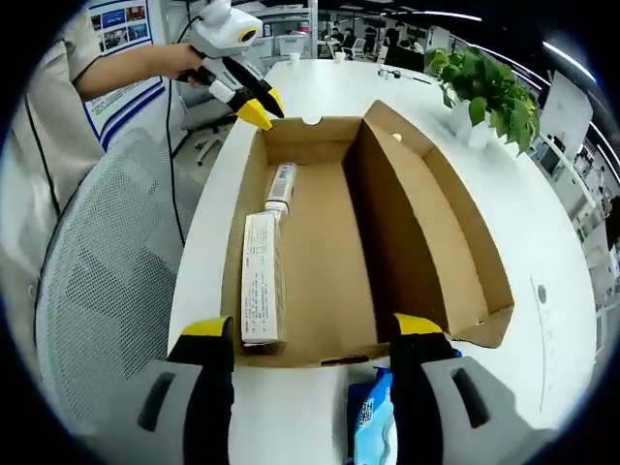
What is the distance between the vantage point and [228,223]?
26.8 centimetres

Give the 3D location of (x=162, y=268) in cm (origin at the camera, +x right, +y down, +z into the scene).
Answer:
(-22.4, 6.0, 24.4)

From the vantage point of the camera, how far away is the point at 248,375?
16.0 cm

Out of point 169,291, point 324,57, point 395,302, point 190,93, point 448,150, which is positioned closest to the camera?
point 395,302

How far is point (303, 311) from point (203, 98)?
2.00 m

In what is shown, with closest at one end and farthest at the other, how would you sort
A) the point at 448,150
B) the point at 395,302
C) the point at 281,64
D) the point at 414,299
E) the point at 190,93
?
the point at 414,299 → the point at 395,302 → the point at 448,150 → the point at 281,64 → the point at 190,93

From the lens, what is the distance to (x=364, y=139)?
0.856ft

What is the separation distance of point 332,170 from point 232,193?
16.4cm

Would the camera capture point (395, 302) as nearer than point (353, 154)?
Yes

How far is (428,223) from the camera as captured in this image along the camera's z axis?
166 mm

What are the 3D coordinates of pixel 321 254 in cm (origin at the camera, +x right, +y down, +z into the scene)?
(1.2, 3.0, 23.7)

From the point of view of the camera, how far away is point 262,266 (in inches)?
6.36

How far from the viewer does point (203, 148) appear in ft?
5.21

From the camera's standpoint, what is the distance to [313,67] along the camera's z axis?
0.88 meters

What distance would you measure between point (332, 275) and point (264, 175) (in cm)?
16.7

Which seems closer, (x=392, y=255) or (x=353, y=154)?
(x=392, y=255)

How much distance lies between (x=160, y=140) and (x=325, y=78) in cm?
169.0

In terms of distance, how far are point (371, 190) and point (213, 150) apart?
1.86 metres

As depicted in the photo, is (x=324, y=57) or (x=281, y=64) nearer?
(x=281, y=64)

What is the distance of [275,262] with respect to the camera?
17.4 cm

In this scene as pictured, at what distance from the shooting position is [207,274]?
0.735ft

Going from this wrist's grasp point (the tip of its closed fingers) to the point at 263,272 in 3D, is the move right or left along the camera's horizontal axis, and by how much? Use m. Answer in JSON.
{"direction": "left", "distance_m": 0.050}

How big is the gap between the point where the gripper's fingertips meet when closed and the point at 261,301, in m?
0.05

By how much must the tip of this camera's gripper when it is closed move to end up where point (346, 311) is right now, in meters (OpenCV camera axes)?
(0.025, 0.030, 0.070)

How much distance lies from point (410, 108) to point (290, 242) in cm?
61.0

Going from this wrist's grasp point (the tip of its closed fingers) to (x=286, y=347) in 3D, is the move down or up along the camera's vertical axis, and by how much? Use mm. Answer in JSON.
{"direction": "down", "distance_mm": 62}

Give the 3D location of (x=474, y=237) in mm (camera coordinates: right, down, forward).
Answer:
(227, 13, 218)
